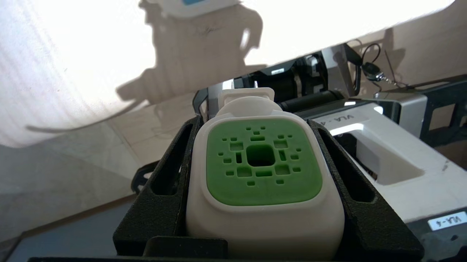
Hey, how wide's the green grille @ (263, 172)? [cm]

~3.6 cm

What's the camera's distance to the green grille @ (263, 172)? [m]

~0.075 m

